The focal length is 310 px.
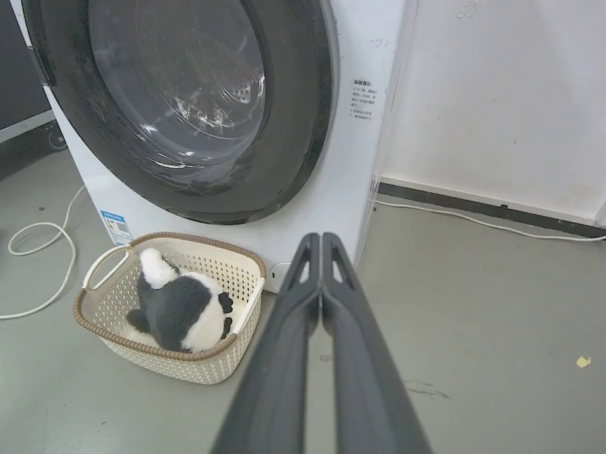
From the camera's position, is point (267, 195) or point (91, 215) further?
point (91, 215)

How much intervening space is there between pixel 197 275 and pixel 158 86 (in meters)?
0.344

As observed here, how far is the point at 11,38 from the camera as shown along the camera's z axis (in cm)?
96.6

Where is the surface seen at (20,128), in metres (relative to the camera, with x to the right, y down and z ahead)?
(-0.983, -0.344, 1.069)

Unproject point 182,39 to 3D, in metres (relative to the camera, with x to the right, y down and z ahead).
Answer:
(-0.178, -0.277, 0.454)

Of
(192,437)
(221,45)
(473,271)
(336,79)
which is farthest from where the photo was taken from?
(473,271)

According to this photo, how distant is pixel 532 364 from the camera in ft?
1.982

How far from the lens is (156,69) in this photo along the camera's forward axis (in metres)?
0.506

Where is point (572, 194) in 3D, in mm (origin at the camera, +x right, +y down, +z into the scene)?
(780, -94, 849)

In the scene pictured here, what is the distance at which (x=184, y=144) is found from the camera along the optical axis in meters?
0.550

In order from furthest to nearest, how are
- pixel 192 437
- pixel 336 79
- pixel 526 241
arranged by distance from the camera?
pixel 526 241, pixel 192 437, pixel 336 79

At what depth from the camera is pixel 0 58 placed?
0.953 m

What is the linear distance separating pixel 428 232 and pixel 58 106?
36.42 inches

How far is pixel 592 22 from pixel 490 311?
26.89 inches

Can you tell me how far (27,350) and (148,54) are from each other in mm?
610

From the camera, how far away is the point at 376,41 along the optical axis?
334 millimetres

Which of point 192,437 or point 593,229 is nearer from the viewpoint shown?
point 192,437

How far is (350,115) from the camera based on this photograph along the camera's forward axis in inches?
15.46

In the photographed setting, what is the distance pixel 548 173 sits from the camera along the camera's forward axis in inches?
32.99

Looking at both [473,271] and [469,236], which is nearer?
[473,271]

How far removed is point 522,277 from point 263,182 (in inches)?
29.23

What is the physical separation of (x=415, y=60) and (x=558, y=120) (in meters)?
0.400

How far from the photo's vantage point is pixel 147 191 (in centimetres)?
55.4
